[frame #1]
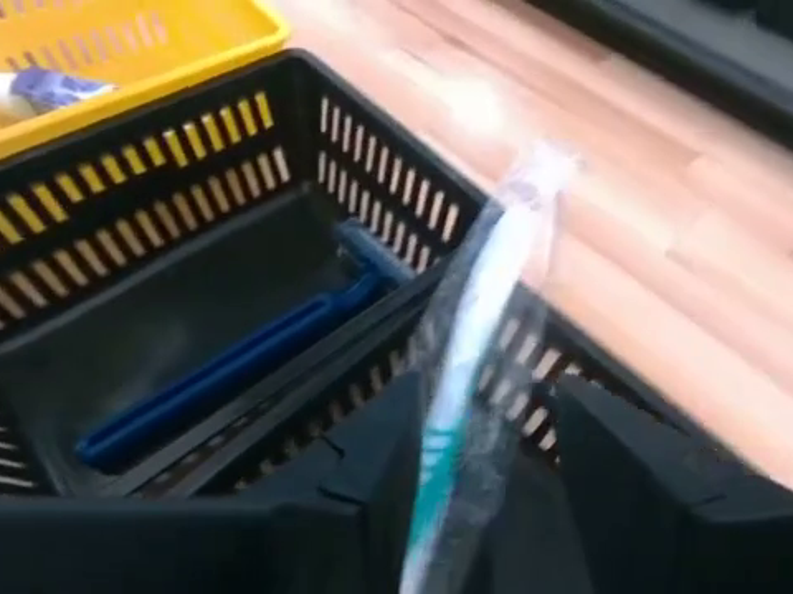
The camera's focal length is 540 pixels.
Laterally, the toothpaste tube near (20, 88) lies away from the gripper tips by 18.3 centimetres to the left.
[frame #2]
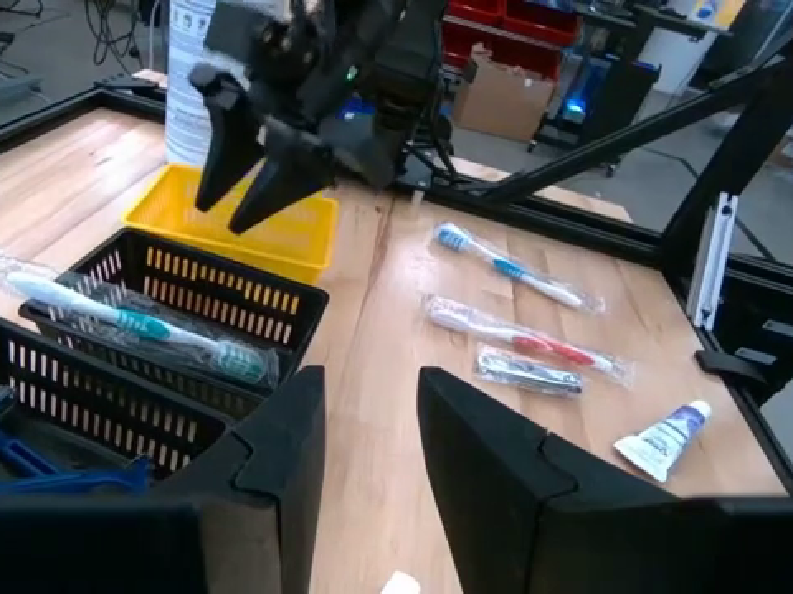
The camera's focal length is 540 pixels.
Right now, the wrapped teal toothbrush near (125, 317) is 23.7 centimetres from the gripper tips.
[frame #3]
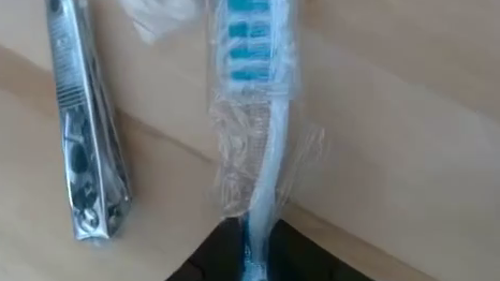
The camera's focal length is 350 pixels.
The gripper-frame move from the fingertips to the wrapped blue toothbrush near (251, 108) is 0.1 centimetres to the left, 3.9 centimetres up and 0.5 centimetres forward.
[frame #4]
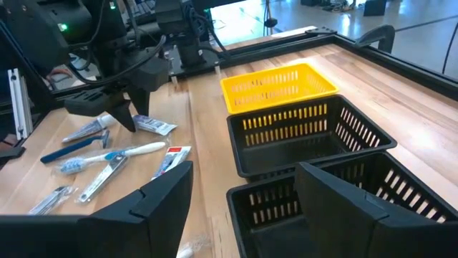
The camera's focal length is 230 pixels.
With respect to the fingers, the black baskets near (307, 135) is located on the right.
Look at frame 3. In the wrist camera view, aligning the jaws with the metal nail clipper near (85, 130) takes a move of 5.2 centimetres to the left and 3.2 centimetres up.
